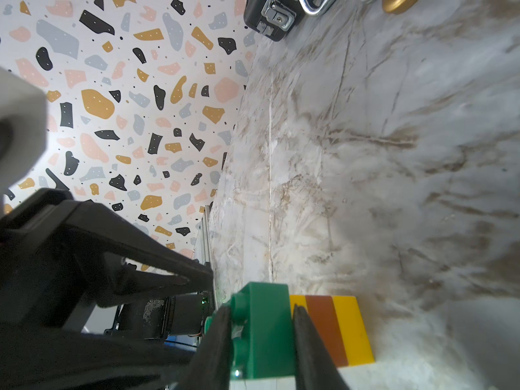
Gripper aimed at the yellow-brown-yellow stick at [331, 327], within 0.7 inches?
No.
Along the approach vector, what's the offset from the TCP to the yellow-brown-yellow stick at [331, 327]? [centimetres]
Approx. 1.2 centimetres.
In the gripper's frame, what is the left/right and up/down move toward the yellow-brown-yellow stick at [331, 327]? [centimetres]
Right: 3.5 centimetres, then down: 2.3 centimetres.
